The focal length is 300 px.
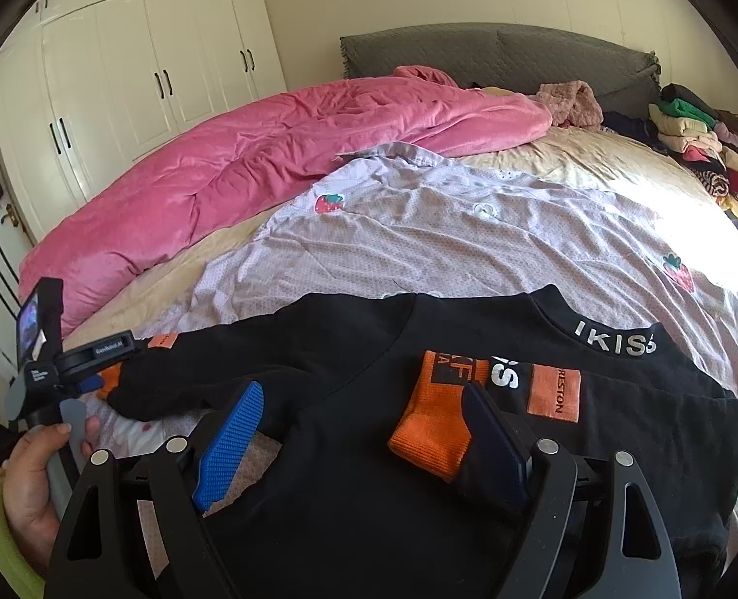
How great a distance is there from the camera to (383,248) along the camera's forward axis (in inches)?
14.33

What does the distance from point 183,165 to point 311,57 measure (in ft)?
6.886

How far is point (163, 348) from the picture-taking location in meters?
0.283

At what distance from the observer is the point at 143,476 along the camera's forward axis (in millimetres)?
54

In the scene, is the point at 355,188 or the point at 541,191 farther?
the point at 355,188

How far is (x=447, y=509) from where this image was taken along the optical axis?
5.48 inches

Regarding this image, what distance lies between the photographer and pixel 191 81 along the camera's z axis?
54.15 inches

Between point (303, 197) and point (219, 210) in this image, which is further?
point (219, 210)

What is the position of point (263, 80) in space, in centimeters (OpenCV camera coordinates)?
(-87.6, -185.7, 190.5)

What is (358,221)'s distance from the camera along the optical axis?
0.427 meters

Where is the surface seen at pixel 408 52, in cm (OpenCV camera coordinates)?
(26.7, -160.3, 143.1)

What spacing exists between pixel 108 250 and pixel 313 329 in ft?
1.554

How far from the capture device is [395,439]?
0.167 m

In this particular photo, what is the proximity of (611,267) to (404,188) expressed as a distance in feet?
1.216

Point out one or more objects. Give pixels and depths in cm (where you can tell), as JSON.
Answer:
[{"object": "lilac sheet", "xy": [438, 240], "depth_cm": 35.3}, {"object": "black sweater", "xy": [355, 473], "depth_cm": 16.3}, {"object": "grey headboard", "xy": [486, 51]}]

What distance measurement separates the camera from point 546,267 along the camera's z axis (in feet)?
0.940

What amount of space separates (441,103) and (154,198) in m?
0.745

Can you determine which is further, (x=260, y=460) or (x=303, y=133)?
(x=303, y=133)
